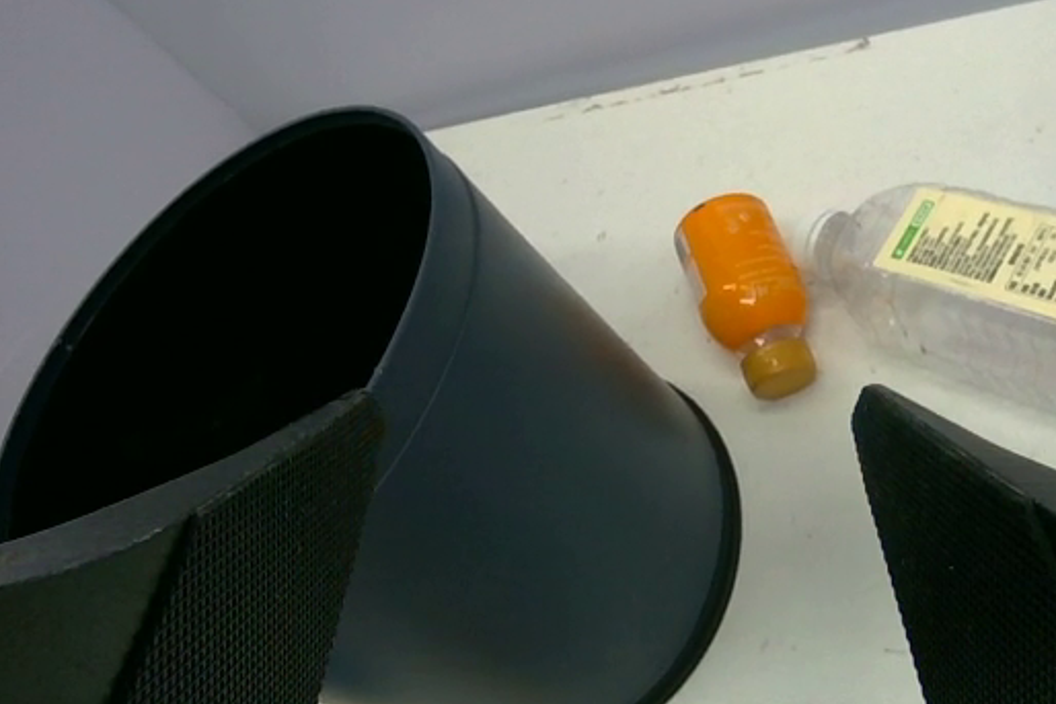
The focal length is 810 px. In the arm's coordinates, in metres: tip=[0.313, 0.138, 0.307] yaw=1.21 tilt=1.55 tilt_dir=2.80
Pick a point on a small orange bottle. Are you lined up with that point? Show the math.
Small orange bottle: pixel (734, 253)
Spot straight below the gripper: (936, 701)
Gap right in the picture ~ -0.049 m
Gap up in the picture ~ 0.228 m
Picture right, in the arm's axes = (cos(yaw), sin(yaw)) = (cos(1.21), sin(1.21)) = (0.353, 0.936)
Picture up, in the arm's axes = (-sin(yaw), cos(yaw)) = (-0.936, 0.353)
Move = gap right * picture right + gap up * picture up = -0.049 * (0.353, 0.936) + 0.228 * (-0.936, 0.353) = (-0.231, 0.035) m
Target = tip + move = (0.313, 0.138) + (-0.231, 0.035) = (0.082, 0.173) m
Length of the move = sqrt((-0.231)**2 + 0.035**2) = 0.234 m
Lined up (within 0.02 m)? 0.234 >= 0.02, so no
